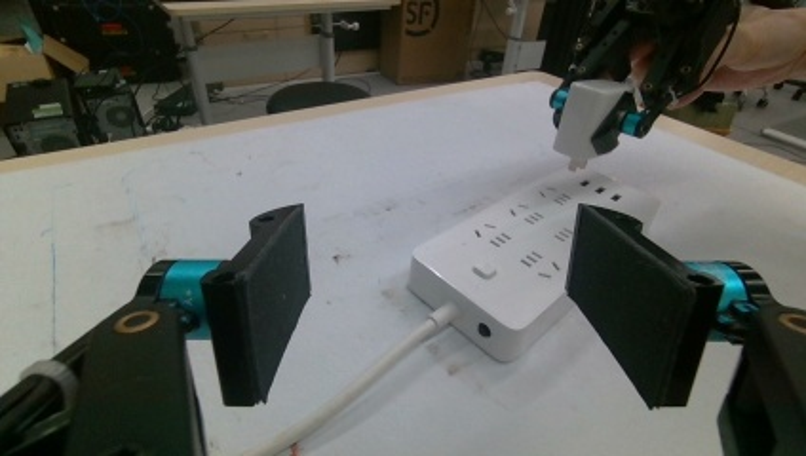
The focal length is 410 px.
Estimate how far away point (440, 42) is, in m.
2.660
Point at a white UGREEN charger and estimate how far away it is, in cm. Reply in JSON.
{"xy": [491, 266], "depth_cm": 25.7}
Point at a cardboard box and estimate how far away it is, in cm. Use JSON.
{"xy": [426, 25], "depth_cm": 255.1}
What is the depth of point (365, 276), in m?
0.291
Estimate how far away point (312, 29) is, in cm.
229.6
